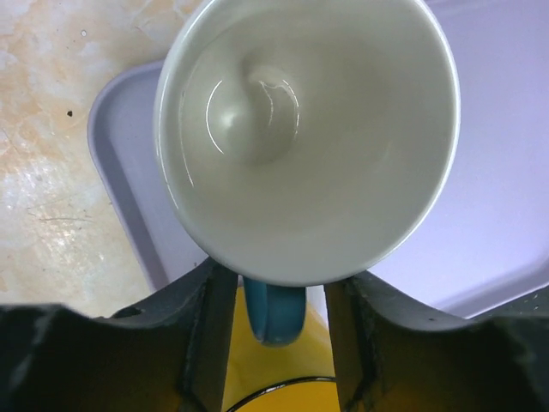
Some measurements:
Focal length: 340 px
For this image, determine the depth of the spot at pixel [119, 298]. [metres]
In this image, the depth of the spot at pixel [119, 298] is roughly 0.193 metres.
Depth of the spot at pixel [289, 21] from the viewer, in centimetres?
Measured from the camera, the spot at pixel [289, 21] is 10.3 centimetres away.
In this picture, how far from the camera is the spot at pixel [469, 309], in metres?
Relative to the camera, the spot at pixel [469, 309] sits at a depth of 0.265 metres.
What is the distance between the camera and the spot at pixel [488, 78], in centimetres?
In camera coordinates, the spot at pixel [488, 78] has a depth of 20.8 centimetres.
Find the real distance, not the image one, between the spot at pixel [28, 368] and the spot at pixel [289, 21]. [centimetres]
The segment joining the spot at pixel [28, 368] and the spot at pixel [289, 21] has a length of 10.6 centimetres.
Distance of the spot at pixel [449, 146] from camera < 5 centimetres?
no
